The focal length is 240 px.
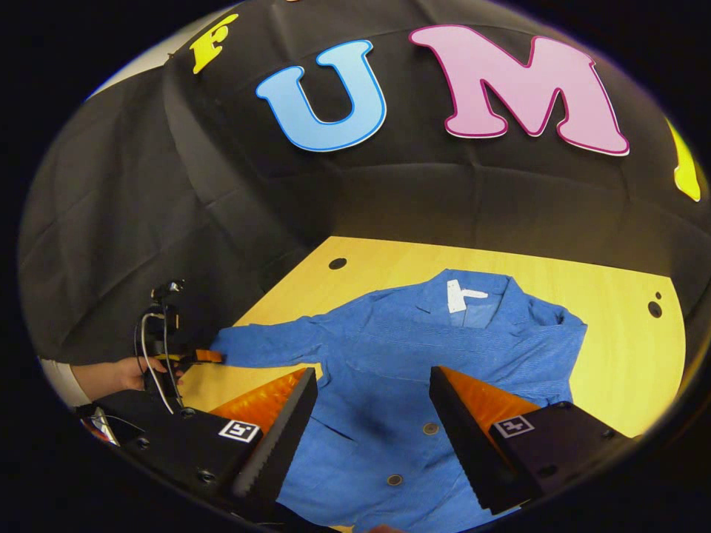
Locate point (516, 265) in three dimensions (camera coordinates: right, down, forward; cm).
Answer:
(38.2, -0.5, 47.0)

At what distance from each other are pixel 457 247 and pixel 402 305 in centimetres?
25.5

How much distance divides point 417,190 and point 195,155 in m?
0.798

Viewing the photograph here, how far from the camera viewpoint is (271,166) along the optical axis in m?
0.665

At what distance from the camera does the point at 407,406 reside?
28.2cm

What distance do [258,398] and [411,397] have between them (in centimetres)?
27.8

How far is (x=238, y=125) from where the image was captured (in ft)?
1.822

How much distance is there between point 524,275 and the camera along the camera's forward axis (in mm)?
435

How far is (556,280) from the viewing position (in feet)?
1.264

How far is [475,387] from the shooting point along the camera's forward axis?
9.8 centimetres

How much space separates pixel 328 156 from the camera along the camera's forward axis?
1.802 ft

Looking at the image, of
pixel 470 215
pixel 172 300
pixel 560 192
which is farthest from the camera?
pixel 172 300

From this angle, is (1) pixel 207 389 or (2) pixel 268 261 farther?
(2) pixel 268 261

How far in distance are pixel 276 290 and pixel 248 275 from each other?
323mm

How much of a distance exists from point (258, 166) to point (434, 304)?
72.2 centimetres

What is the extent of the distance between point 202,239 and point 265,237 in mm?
264

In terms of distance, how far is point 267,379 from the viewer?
42.8cm

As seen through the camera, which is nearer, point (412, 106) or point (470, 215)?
point (412, 106)

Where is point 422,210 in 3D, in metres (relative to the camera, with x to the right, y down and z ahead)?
(0.165, -0.158, 0.557)

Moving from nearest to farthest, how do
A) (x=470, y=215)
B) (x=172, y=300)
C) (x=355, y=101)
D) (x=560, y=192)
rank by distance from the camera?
(x=560, y=192)
(x=355, y=101)
(x=470, y=215)
(x=172, y=300)

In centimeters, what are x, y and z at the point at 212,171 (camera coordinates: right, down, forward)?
(-53.5, -40.4, 70.2)

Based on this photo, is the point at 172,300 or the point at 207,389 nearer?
the point at 207,389

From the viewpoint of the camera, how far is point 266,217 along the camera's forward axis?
881 millimetres
